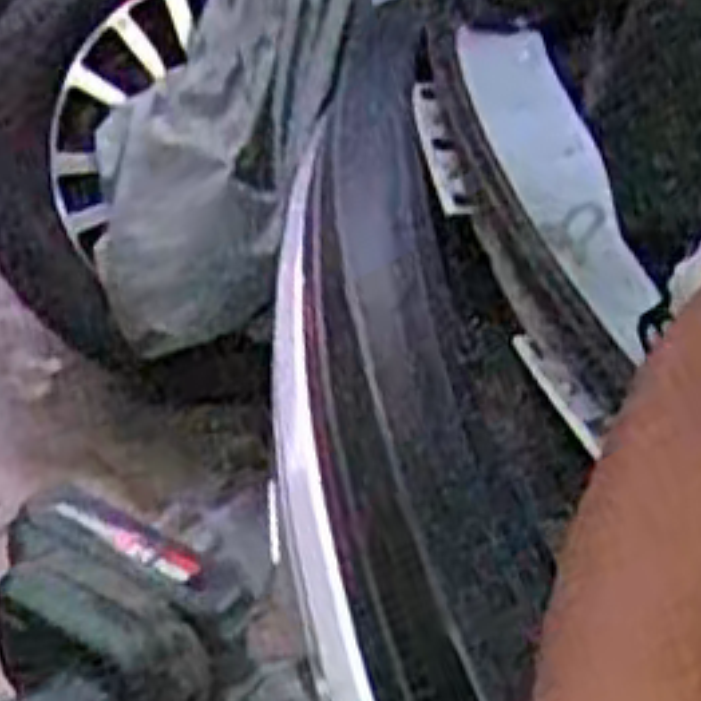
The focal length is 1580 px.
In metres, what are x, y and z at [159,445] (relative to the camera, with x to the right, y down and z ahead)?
(-0.238, 0.118, 1.955)

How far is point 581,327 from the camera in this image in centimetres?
128.8

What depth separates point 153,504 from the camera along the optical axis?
1.98 meters

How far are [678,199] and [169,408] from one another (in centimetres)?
68.6

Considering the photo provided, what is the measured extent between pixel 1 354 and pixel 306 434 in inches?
31.38

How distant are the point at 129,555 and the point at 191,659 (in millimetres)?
49

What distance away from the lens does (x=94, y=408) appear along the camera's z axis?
83.17 inches

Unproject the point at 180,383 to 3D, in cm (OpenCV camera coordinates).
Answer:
(-20.9, 4.1, 193.2)

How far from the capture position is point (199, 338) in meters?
1.94

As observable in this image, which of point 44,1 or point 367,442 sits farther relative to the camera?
point 44,1

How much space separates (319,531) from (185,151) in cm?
61.1

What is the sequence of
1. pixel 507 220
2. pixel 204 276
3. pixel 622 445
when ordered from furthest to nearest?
pixel 204 276, pixel 507 220, pixel 622 445

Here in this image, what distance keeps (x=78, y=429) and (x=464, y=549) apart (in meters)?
0.79

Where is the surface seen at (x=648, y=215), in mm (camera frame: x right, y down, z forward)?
(294, -133, 1582)

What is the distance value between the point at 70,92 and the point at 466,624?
92.0 cm

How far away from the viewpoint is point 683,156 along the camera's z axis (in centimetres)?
159.5

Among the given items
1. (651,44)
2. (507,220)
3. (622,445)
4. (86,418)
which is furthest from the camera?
(86,418)

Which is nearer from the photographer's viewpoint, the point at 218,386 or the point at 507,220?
the point at 507,220

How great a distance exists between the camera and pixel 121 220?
1.86 meters

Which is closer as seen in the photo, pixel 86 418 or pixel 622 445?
pixel 622 445

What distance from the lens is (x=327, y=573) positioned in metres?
1.48

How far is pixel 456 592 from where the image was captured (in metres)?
1.45

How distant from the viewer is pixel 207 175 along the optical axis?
1894 mm
